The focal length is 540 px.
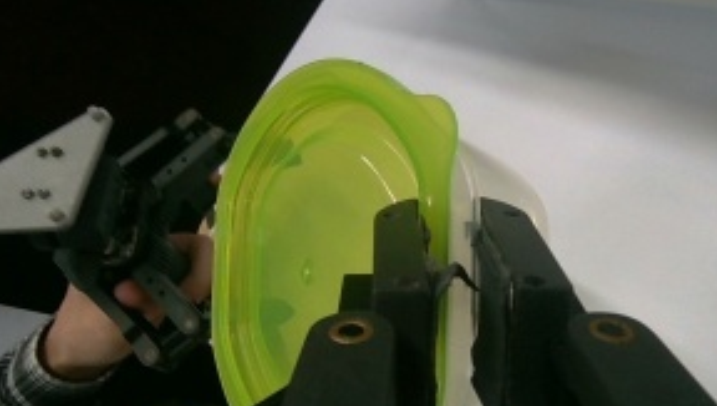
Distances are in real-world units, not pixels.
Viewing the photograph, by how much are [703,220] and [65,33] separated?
112.6cm

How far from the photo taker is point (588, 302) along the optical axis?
191 mm

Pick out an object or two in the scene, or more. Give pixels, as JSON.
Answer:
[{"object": "clear bowl", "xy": [524, 195]}, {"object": "green lid", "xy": [309, 225]}]

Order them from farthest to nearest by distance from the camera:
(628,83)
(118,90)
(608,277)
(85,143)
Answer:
(118,90)
(85,143)
(628,83)
(608,277)

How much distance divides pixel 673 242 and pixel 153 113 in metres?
1.133

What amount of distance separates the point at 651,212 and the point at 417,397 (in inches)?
5.78

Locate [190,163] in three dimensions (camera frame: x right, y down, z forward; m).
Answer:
(-0.092, -0.022, 0.307)

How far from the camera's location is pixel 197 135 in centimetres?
32.1

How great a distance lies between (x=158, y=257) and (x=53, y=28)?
0.923m

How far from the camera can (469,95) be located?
0.293 m

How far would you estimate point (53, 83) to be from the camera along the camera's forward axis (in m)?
1.059

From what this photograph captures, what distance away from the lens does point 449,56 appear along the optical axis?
1.053 ft

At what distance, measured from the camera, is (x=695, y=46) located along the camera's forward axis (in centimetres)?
19.9

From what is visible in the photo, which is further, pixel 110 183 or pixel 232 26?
pixel 232 26

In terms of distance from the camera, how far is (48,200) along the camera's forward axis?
0.248 metres

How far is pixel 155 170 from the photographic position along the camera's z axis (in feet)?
1.022

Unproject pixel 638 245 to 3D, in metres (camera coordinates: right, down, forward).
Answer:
(0.100, 0.015, 0.186)

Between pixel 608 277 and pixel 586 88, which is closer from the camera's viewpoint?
pixel 608 277
